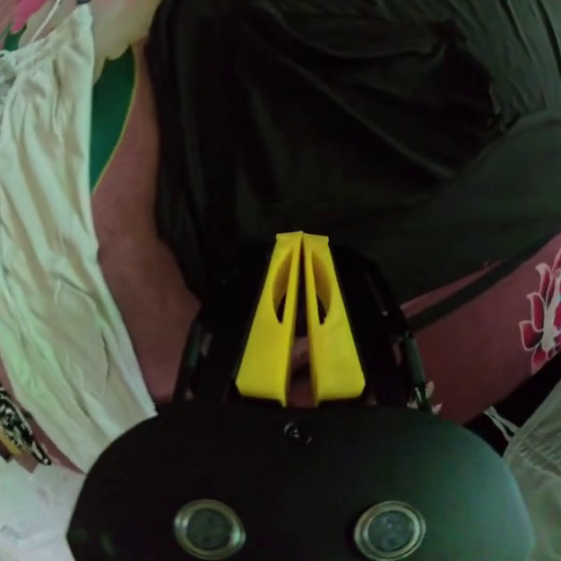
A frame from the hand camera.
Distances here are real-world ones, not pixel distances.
The vector from pixel x=217, y=107 to pixel x=196, y=59 has a length of 2.0 inches.
Pixel x=217, y=107 appears at a camera distance of 6.0 inches.
Measured from the camera, pixel x=490, y=55 is 4.3 inches away.
Along the camera's viewing axis, pixel x=223, y=199 is 6.6 inches out.
The z-distance from the camera to pixel x=382, y=211 is 6.3 inches.
The camera's distance to pixel x=196, y=59 comes out to 5.6 inches.
The real-world distance between pixel x=445, y=71 and pixel x=494, y=246 is approximately 5.9 inches.
